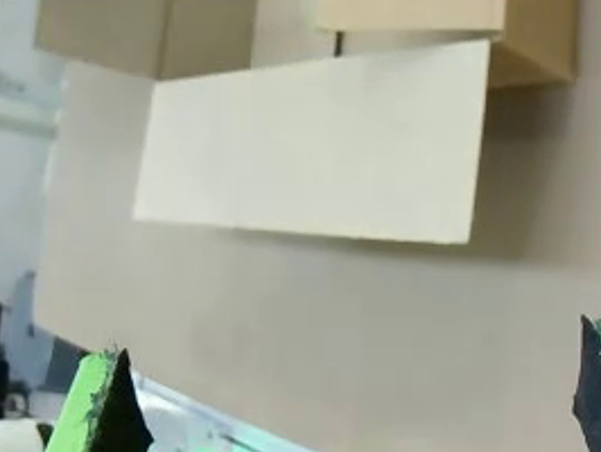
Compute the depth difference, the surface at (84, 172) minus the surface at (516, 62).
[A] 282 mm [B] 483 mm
[B] 483 mm
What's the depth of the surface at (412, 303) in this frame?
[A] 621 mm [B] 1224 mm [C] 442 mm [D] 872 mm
[A] 621 mm
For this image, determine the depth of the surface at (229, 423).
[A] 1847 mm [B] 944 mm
[B] 944 mm
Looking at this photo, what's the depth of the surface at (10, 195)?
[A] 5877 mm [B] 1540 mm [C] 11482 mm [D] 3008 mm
[D] 3008 mm
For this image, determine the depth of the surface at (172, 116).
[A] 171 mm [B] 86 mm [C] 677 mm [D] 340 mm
[C] 677 mm
